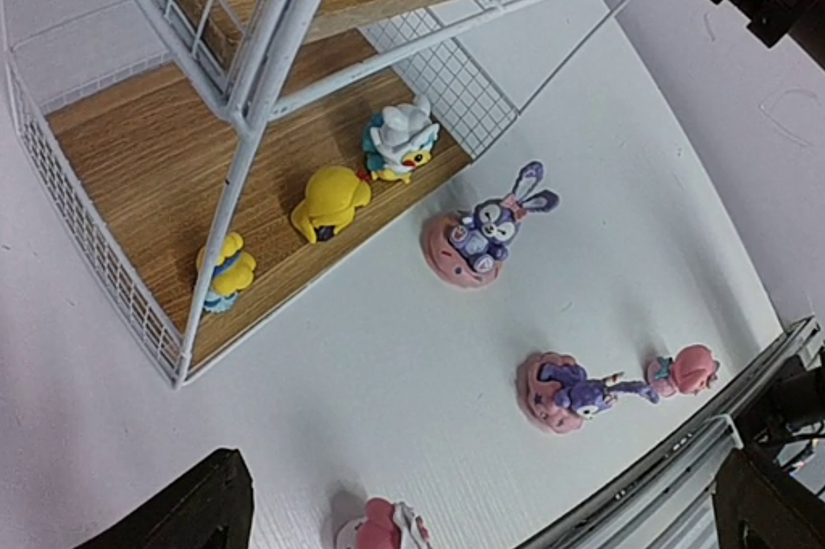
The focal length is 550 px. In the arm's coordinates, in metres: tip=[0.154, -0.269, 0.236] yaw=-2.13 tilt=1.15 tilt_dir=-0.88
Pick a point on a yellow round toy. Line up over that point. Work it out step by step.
Yellow round toy: pixel (334, 192)
Going straight down, the gripper lands at: (238, 502)
Error right in the image ≈ 0.011 m
Error up in the image ≈ 0.174 m
Image right, in the arm's axes = (cos(yaw), sin(yaw)) = (cos(-2.13), sin(-2.13)) = (-0.531, -0.848)
Image up, in the arm's axes = (-sin(yaw), cos(yaw)) = (0.848, -0.531)
Move = error right · image right + error up · image up = 0.011 · (-0.531, -0.848) + 0.174 · (0.848, -0.531) = (0.142, -0.102) m
Target = tip + move = (0.154, -0.269) + (0.142, -0.102) = (0.296, -0.371) m
Length of the move = √(0.142² + (-0.102)²) = 0.175 m
Lined up before the move (within 0.02 m)? 0.175 ≥ 0.02, so no
